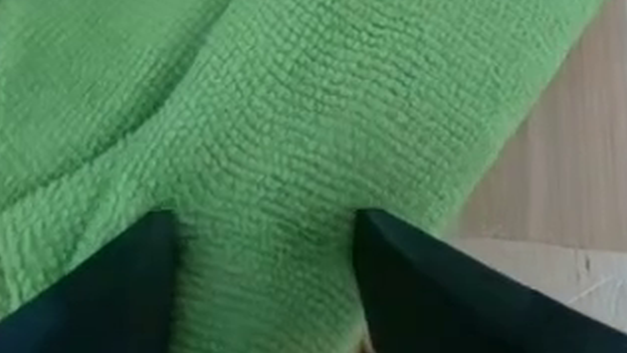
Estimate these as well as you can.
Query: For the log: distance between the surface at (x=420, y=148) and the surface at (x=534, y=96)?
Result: 2.8 centimeters
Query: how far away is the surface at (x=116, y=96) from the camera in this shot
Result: 12.2 centimeters
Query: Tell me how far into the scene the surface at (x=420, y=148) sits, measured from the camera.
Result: 12.5 centimeters
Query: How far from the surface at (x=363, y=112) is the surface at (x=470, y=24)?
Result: 3.0 centimeters
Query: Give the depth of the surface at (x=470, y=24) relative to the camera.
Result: 13.2 centimeters
